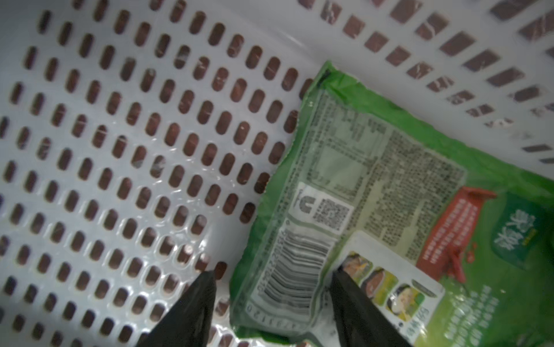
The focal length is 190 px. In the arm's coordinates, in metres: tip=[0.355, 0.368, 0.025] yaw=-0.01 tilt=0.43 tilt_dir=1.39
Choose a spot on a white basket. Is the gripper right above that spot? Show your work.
White basket: pixel (87, 260)
Spot straight below the gripper: (273, 281)
Offset right in the picture ≈ -0.091 m
Offset up in the picture ≈ 0.009 m
Picture right, in the arm's axes = (cos(yaw), sin(yaw)) = (cos(-0.01), sin(-0.01)) = (1.000, -0.010)
Picture up, in the arm's axes = (-sin(yaw), cos(yaw)) = (0.010, 1.000)
Move = offset right × picture right + offset up × picture up = -0.091 × (1.000, -0.010) + 0.009 × (0.010, 1.000) = (-0.091, 0.010) m
Target = tip + move = (0.355, 0.368) + (-0.091, 0.010) = (0.264, 0.378) m
Distance to move = √((-0.091)² + 0.010²) = 0.092 m
Lined up (within 0.02 m)? 0.092 ≥ 0.02, so no
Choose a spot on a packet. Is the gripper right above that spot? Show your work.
Packet: pixel (383, 200)
Spot straight below the gripper: (273, 281)
Offset right in the picture ≈ 0.051 m
Offset up in the picture ≈ 0.039 m
Picture right, in the arm's axes = (cos(yaw), sin(yaw)) = (cos(-0.01), sin(-0.01)) = (1.000, -0.010)
Picture up, in the arm's axes = (-sin(yaw), cos(yaw)) = (0.010, 1.000)
Move = offset right × picture right + offset up × picture up = 0.051 × (1.000, -0.010) + 0.039 × (0.010, 1.000) = (0.051, 0.038) m
Target = tip + move = (0.355, 0.368) + (0.051, 0.038) = (0.406, 0.406) m
Distance to move = √(0.051² + 0.038²) = 0.064 m
Lined up (within 0.02 m)? 0.064 ≥ 0.02, so no
